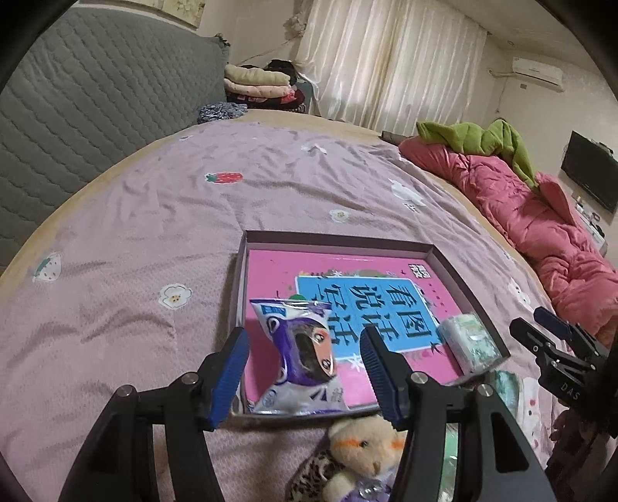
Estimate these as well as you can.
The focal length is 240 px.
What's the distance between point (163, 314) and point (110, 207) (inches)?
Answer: About 10.3 in apart.
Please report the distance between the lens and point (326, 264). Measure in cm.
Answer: Roughly 30.8 cm from the viewpoint.
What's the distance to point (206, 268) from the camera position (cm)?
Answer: Somewhere near 25.9 cm.
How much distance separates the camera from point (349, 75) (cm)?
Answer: About 186.5 cm.
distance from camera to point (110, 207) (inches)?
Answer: About 11.4 in from the camera.
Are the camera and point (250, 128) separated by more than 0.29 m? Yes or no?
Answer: yes
